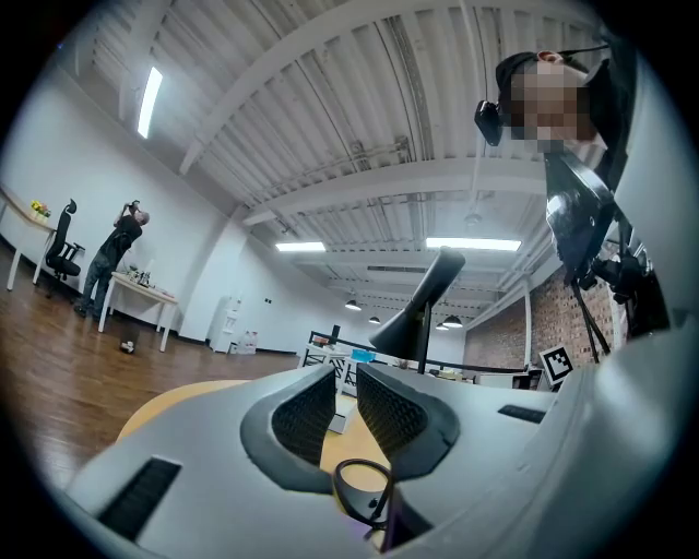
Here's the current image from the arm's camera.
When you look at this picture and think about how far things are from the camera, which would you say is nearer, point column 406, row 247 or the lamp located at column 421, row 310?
The lamp located at column 421, row 310.

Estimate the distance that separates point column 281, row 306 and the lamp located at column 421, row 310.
About 4.28 m.

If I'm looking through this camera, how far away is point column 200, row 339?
About 2.27 m.

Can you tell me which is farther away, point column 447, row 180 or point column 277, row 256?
Point column 277, row 256.

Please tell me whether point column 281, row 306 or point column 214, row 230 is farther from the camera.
Point column 281, row 306.

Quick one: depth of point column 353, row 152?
About 1.61 m.

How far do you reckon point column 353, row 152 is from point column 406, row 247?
About 1.98 m.

